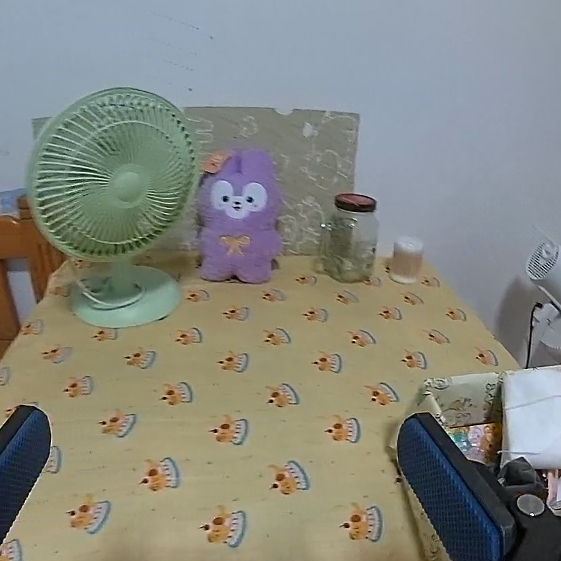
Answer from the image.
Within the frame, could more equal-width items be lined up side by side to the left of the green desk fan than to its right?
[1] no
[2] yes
[1]
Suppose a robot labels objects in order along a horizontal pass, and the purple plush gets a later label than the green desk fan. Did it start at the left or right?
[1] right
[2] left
[2]
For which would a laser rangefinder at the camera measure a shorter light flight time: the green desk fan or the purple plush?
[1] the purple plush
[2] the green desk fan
[2]
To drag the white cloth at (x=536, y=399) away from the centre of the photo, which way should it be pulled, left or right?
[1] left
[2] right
[2]
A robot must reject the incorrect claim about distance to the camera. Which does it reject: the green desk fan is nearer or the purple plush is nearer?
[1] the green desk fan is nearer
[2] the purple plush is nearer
[2]
